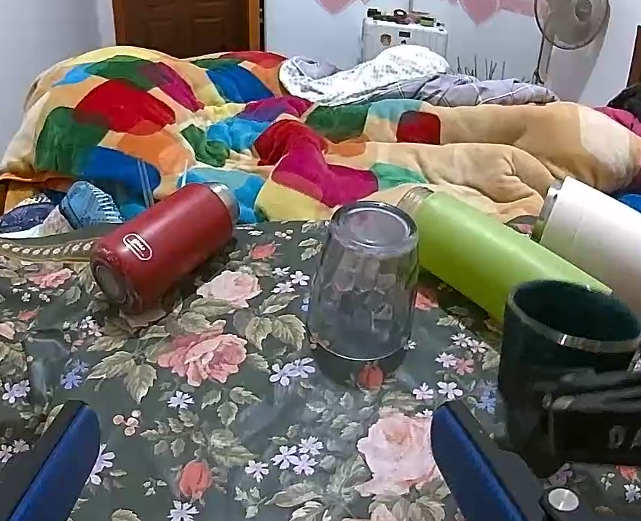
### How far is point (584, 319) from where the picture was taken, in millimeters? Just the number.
198

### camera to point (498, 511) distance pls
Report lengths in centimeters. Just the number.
7.6

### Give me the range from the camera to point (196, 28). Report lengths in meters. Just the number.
2.327

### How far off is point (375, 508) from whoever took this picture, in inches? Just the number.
8.0

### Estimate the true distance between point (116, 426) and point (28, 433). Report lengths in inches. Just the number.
3.9

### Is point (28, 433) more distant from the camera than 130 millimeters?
Yes.

